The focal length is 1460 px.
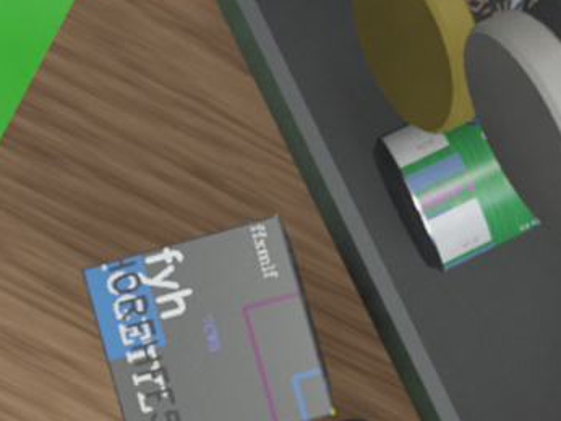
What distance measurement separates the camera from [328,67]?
686mm

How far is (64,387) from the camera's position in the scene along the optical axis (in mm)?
683

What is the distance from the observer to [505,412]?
67.4cm

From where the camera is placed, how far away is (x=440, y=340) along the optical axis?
677mm

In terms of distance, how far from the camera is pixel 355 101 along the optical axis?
685 mm

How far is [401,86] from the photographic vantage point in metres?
0.586

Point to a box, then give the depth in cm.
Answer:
[209, 340], 47.5 cm
